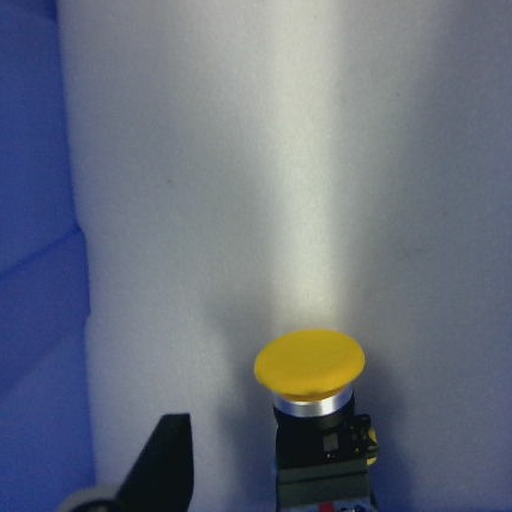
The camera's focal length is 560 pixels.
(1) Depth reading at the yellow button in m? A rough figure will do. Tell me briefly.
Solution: It's roughly 0.20 meters from the lens.
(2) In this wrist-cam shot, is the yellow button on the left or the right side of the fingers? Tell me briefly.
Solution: Should be left.
